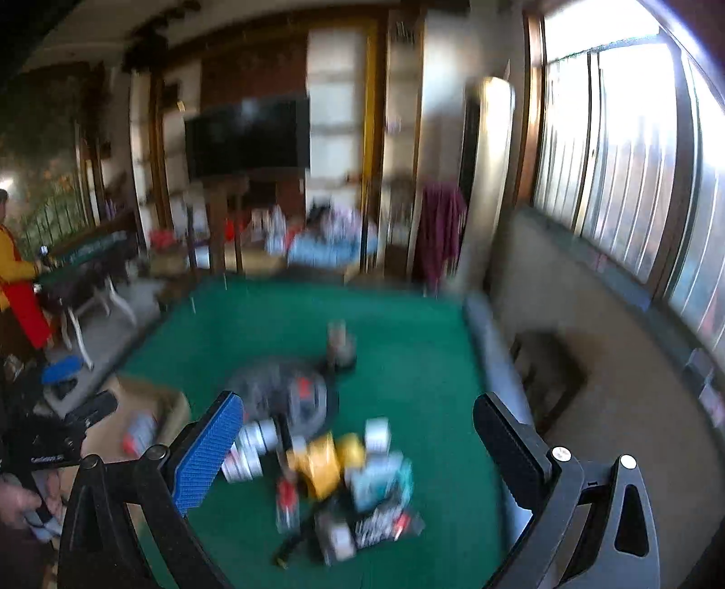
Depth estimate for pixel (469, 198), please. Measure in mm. Maybe 1696 millimetres.
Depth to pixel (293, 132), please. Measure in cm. About 180.6 centimetres from the camera.
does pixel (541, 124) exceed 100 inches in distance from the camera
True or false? false
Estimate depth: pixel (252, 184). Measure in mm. Roughly 2158 millimetres.
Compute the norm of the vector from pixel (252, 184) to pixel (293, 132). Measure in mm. Best guess: 625 millimetres.
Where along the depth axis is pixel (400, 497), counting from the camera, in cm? Roughly 30.4 centimetres from the viewpoint.
